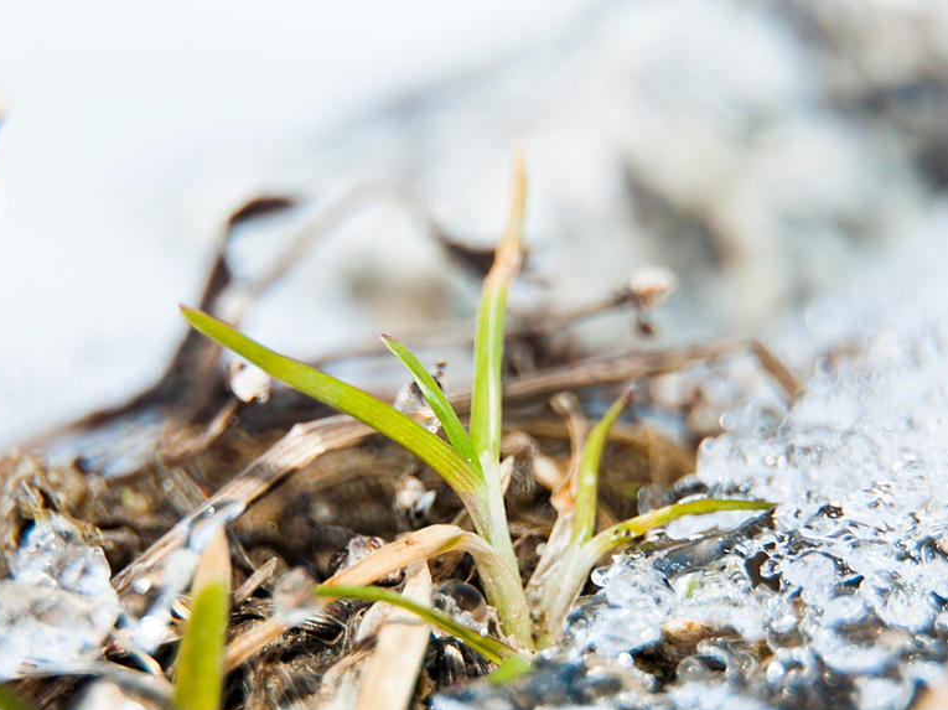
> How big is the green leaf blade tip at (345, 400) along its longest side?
It's 3.0 centimeters long.
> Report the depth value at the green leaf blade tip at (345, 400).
Roughly 9.8 centimeters.
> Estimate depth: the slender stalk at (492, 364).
Roughly 10.7 centimeters from the viewpoint.
